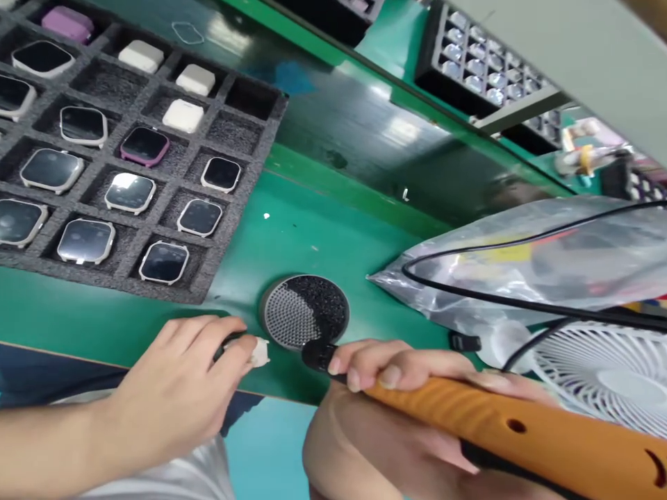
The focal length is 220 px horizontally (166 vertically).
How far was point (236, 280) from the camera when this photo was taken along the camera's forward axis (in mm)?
245

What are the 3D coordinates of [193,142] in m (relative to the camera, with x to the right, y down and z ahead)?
(-0.136, -0.150, 0.191)

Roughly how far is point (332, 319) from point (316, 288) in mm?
54

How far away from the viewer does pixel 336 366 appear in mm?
193

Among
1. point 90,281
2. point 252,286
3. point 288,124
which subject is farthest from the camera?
point 288,124

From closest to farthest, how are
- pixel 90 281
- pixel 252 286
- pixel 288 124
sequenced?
pixel 90 281, pixel 252 286, pixel 288 124

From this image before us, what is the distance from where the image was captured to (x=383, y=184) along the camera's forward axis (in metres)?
0.44

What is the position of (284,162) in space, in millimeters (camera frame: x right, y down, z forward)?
(-66, -169, 322)

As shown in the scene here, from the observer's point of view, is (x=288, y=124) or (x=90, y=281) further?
(x=288, y=124)

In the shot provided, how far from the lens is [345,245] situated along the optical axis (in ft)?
1.17

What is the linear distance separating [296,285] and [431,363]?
0.472 feet

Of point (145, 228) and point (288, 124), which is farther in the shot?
point (288, 124)

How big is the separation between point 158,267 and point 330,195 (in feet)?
0.91

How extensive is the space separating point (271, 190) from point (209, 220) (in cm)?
12.5

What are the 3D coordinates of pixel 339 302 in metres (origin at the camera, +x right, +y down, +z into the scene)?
(0.005, 0.087, 0.307)

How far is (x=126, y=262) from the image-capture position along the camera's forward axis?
0.14 m

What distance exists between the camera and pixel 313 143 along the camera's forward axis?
360 mm

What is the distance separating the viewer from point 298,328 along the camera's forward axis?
0.28 m

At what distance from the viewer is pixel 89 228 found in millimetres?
121

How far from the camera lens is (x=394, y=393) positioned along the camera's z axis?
0.577ft

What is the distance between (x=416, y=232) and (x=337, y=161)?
8.21 inches

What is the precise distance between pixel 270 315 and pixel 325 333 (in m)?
0.08
